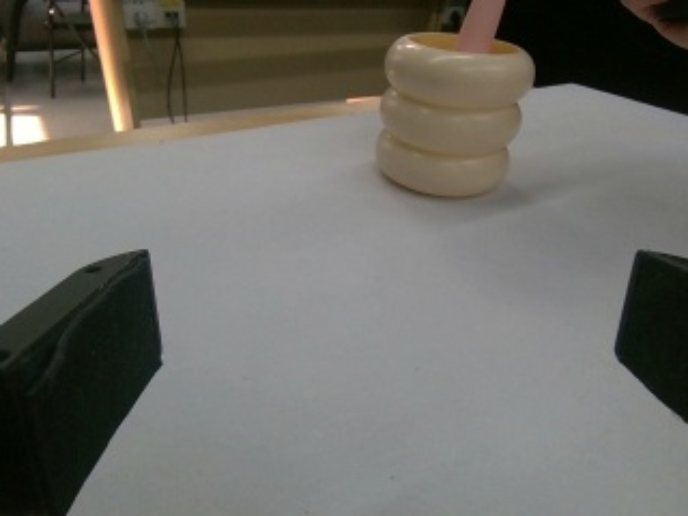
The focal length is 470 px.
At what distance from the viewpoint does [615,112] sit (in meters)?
0.558

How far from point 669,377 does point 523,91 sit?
0.904 ft

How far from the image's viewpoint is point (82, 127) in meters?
2.353

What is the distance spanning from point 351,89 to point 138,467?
5.617 feet

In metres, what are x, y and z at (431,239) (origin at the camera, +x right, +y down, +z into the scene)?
(0.054, -0.011, 0.291)

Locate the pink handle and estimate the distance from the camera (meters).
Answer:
[482, 24], 0.301 meters

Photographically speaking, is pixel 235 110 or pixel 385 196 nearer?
pixel 385 196

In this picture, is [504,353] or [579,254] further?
[579,254]

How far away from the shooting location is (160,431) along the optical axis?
0.548 feet

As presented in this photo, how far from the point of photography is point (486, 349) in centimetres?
21.4

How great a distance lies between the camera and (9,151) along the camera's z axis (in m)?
0.392

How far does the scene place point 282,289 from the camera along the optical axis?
0.241 metres

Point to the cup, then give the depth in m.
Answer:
(456, 112), 0.307 m

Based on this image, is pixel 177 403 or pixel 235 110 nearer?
pixel 177 403

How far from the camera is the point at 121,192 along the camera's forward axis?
1.039ft

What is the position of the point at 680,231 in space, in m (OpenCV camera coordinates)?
(0.231, -0.019, 0.321)

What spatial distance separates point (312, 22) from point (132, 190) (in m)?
1.437

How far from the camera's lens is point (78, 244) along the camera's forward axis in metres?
0.260

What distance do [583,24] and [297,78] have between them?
98.4cm
